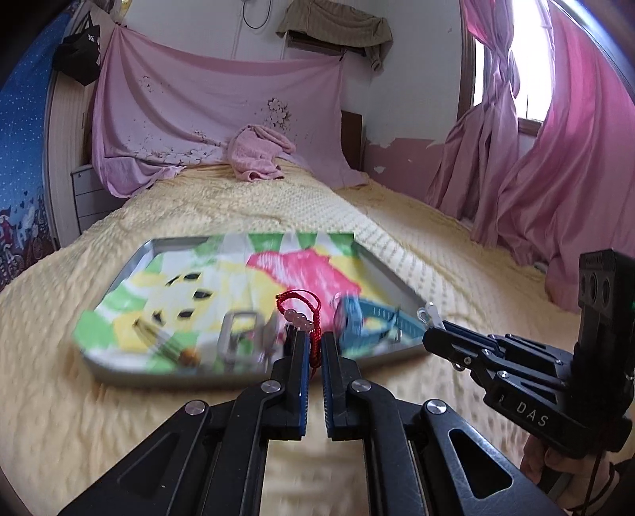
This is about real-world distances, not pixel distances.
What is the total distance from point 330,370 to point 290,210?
58.5 centimetres

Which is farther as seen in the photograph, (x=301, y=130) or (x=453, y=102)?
(x=301, y=130)

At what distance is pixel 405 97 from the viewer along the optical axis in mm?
1166

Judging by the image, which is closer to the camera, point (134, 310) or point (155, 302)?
point (134, 310)

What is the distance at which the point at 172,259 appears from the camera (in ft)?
1.057

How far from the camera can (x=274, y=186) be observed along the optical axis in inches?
33.67

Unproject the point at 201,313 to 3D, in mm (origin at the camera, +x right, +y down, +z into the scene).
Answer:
(-122, 39, 243)

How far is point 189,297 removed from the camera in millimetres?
262

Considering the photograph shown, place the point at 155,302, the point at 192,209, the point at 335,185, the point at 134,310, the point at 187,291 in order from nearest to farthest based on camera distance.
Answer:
the point at 134,310 < the point at 155,302 < the point at 187,291 < the point at 192,209 < the point at 335,185

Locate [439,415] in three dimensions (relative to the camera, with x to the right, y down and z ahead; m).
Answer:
(0.039, 0.044, 0.061)

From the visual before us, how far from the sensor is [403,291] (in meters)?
0.308

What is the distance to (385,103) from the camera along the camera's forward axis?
4.435 feet

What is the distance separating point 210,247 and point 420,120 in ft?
4.569

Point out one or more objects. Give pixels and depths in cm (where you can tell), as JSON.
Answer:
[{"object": "blue watch strap", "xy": [373, 322], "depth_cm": 23.8}, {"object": "metal tray", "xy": [131, 260], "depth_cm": 25.9}, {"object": "red cord bracelet", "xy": [299, 310]}, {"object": "pink towel", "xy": [258, 153], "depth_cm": 104.0}, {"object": "yellow textured blanket", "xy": [457, 286]}, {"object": "clip", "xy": [430, 314], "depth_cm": 16.0}]

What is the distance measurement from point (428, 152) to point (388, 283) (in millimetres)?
1173

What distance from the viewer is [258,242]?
1.225 feet

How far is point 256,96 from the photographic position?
48.80 inches

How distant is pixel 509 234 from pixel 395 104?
1172 mm
